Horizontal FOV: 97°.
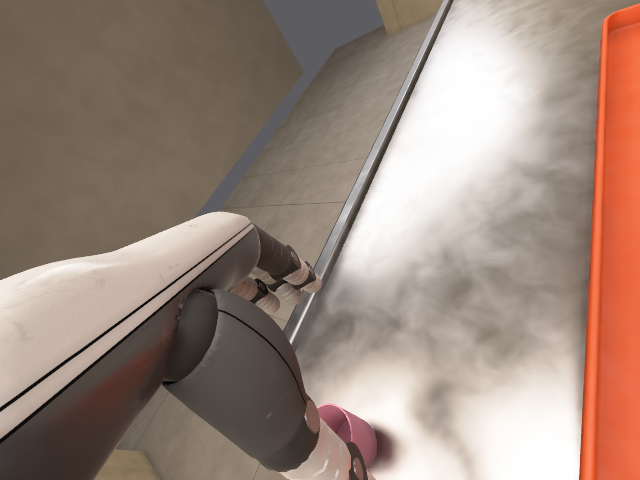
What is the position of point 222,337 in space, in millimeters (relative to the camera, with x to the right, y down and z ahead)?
(-33, 33, 94)

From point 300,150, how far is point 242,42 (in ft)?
7.381

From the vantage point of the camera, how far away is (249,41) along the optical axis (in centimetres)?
417.4

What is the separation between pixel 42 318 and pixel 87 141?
146.14 inches

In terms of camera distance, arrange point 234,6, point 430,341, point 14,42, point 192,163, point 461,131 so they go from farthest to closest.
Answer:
1. point 234,6
2. point 192,163
3. point 14,42
4. point 461,131
5. point 430,341

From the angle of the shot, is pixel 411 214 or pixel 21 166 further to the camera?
pixel 21 166

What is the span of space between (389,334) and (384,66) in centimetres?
370.2

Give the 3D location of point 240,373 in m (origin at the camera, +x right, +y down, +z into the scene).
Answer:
(-0.027, 0.045, 0.095)

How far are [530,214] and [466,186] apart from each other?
128 millimetres

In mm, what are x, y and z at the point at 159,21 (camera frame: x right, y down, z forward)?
(-1860, -2533, 3258)

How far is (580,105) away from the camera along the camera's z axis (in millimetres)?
522

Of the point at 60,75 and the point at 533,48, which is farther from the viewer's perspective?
the point at 60,75

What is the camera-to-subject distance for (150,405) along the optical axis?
2.000 metres

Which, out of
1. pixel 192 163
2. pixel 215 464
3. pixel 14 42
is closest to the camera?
pixel 215 464

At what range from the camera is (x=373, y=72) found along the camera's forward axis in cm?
341.2

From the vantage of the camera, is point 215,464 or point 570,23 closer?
point 570,23

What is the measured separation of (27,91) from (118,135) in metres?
0.705

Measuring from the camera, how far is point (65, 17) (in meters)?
2.656

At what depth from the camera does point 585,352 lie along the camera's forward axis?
0.314 meters

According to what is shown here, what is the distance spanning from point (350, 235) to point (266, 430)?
547 millimetres

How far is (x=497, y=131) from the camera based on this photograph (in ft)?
1.939

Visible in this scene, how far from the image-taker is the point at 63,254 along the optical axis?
2.724 meters

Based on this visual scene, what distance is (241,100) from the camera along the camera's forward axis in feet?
13.516
